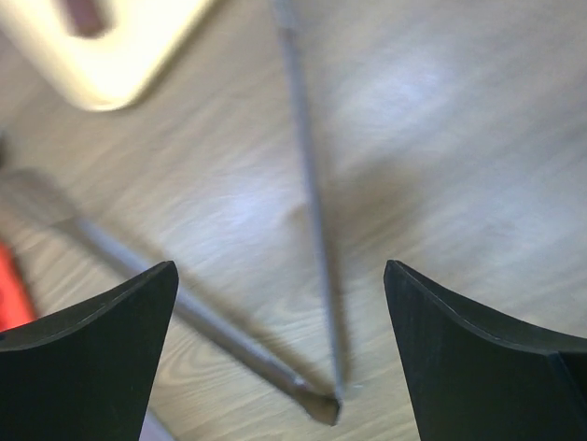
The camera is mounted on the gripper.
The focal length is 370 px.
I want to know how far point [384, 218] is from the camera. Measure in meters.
The camera is 0.211 m from point [384, 218].

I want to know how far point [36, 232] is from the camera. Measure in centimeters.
It's about 27.4 cm away.

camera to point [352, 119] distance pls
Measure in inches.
I'd say 8.1 in.

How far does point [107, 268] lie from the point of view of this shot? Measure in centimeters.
26.4 cm or so.

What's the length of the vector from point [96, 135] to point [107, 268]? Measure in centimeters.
Best guess: 9.4 cm.

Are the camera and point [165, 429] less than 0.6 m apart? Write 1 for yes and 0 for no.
1

